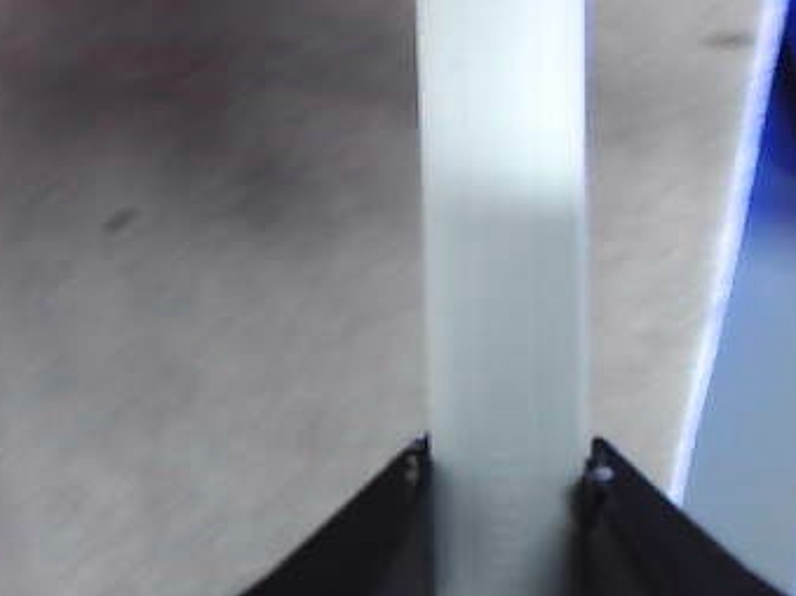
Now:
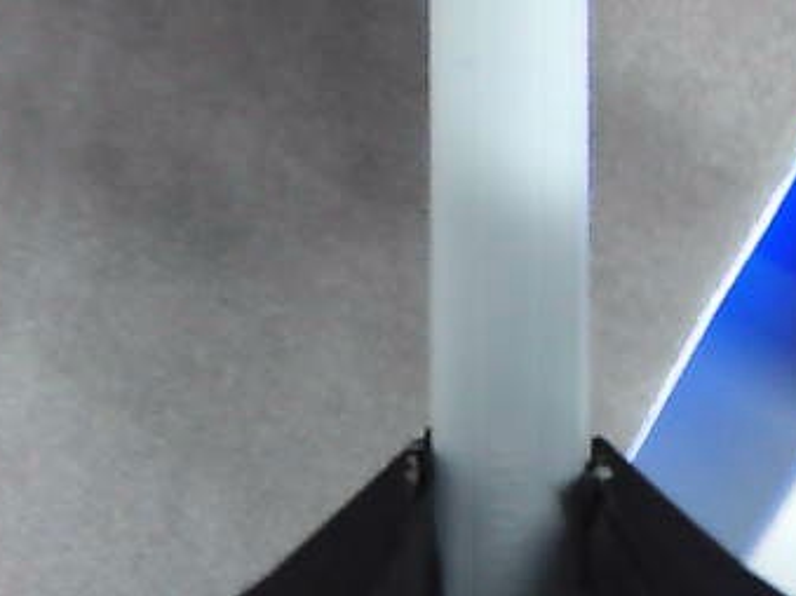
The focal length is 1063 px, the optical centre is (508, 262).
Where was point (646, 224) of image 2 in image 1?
[593, 399]
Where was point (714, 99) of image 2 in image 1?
[613, 271]
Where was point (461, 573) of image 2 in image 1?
moved
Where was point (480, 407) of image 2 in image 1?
moved
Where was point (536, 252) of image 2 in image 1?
moved
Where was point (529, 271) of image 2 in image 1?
moved
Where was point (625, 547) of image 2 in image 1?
on the gripper
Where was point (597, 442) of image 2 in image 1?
on the gripper
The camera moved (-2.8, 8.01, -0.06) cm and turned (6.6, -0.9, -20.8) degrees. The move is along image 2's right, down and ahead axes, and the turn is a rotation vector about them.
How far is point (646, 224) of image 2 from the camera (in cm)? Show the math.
Match in image 1: (593, 399)
Lens distortion: small
With the camera's turn undone = (593, 399) rotated by (-6.6, 0.9, 20.8) degrees = (534, 549)
Shift in y = 549 - 224 = 325 px
Pixels from centre = 549 - 262 = 287 px
Depth = (focal length * move down - pixels from centre * move ahead) / shift = (1063 * 8.01 - 287 * (-0.06)) / 325 = (8514.63 - (-17.22)) / 325 = 8531.85 / 325 = 26.3 cm
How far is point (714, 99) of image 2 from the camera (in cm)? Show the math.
Match in image 1: (613, 271)
Lens distortion: small
With the camera's turn undone = (613, 271) rotated by (-6.6, 0.9, 20.8) degrees = (598, 432)
Shift in y = 432 - 99 = 333 px
Pixels from centre = 432 - 262 = 170 px
Depth = (focal length * move down - pixels from centre * move ahead) / shift = (1063 * 8.01 - 170 * (-0.06)) / 333 = (8514.63 - (-10.2)) / 333 = 8524.83 / 333 = 25.6 cm
